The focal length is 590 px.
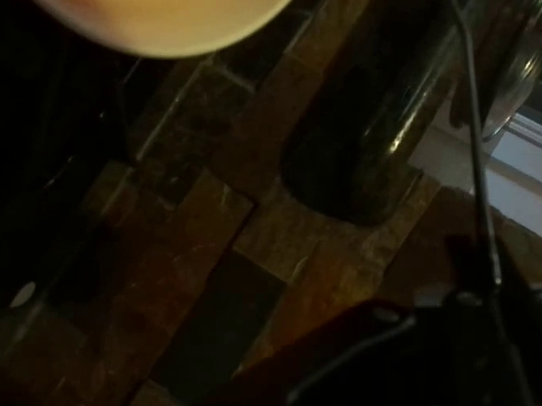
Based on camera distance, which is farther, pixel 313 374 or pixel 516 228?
pixel 516 228

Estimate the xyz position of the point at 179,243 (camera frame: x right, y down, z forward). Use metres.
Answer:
(-0.059, 0.027, 0.409)

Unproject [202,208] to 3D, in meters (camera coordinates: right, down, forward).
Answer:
(-0.045, 0.004, 0.410)

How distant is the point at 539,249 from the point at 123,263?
0.27 meters

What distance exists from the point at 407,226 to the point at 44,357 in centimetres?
25.2

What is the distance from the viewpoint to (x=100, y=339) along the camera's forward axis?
40.8cm

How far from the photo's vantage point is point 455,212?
14.56 inches

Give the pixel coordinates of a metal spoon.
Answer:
(473,95)

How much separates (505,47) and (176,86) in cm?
23.0

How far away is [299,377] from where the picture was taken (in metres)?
0.10

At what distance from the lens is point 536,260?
0.35 meters

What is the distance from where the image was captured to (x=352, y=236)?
1.252ft

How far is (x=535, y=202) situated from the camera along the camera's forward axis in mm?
1903

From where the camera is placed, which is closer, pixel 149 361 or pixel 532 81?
pixel 149 361

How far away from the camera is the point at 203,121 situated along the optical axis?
1.392 feet

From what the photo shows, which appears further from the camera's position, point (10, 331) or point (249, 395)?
point (10, 331)

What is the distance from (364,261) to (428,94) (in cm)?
11.4

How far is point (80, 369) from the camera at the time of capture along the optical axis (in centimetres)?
40.7
